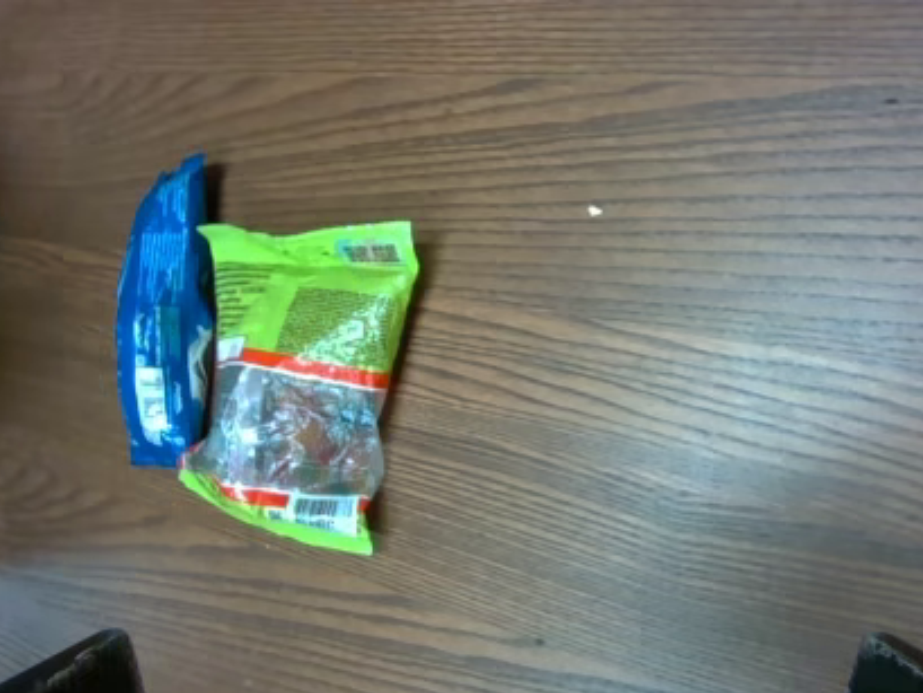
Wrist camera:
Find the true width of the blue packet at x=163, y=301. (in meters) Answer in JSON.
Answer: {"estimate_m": 0.06}
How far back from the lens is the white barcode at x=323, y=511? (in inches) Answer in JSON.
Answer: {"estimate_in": 16}
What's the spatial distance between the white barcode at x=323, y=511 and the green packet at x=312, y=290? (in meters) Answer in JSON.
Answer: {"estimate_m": 0.12}
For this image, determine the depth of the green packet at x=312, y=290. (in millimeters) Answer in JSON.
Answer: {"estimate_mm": 395}
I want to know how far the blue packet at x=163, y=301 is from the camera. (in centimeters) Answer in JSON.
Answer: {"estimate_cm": 42}
